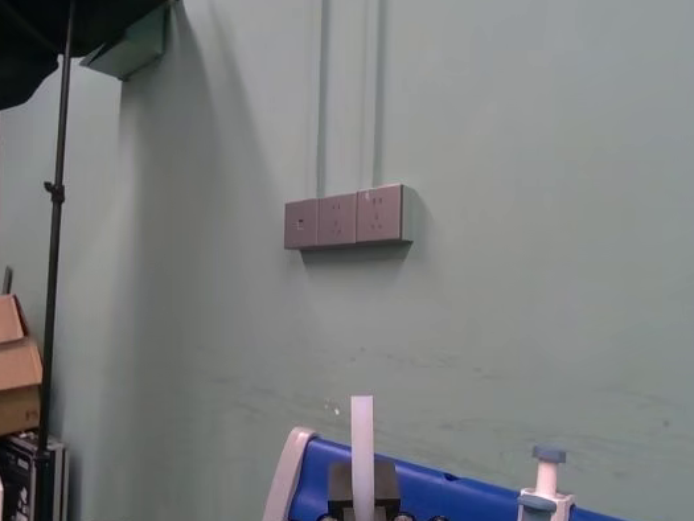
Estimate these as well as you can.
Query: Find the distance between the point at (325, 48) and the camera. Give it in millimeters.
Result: Maybe 995mm.
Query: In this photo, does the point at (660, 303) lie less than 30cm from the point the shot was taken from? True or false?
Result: False.
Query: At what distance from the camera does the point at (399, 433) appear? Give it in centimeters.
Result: It's 81.3cm away.
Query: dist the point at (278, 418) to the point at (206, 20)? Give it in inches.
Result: They're about 37.3in apart.
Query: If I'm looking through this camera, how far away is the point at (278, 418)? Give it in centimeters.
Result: About 99.5cm.
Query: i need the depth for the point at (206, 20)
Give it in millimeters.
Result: The depth is 1267mm.
